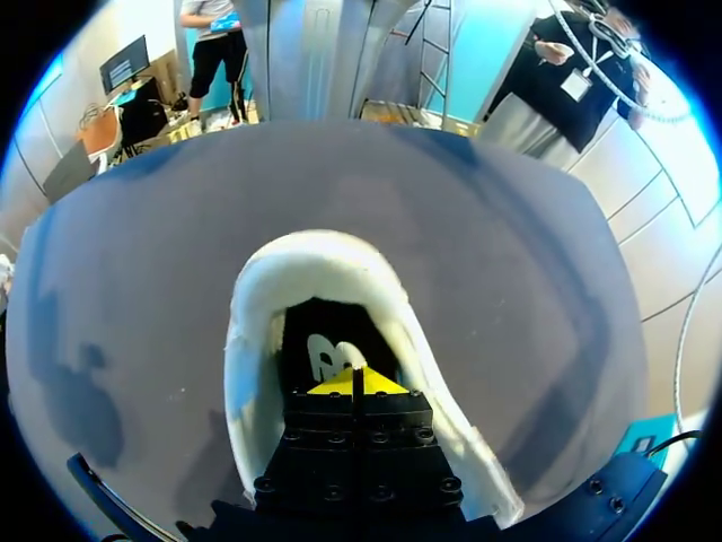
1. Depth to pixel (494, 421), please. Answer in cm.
15.5 cm
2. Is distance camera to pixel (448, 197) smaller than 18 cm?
no
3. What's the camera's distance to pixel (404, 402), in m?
0.076 m
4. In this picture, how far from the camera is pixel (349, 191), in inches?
8.8 in
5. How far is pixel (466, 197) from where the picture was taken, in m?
0.254 m
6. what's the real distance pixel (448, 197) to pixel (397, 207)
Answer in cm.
7.0 cm
